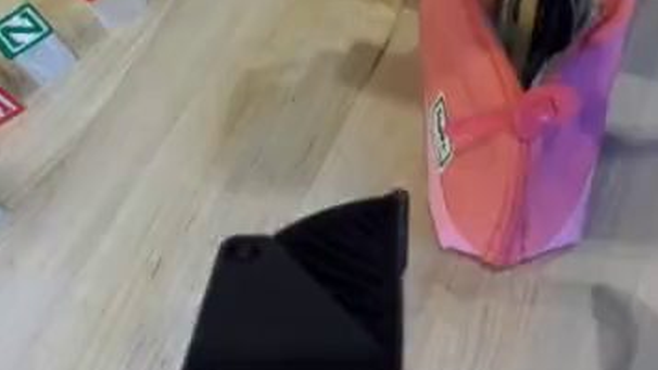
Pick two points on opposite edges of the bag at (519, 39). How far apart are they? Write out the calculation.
Real size ≈ 10.1 cm
Endpoints: (422, 48), (627, 29)
Size in pixels = √((627 - 422)² + (48 - 29)²) = 206 px
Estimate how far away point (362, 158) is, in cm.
38.4
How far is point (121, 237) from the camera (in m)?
0.368
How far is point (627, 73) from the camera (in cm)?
40.3
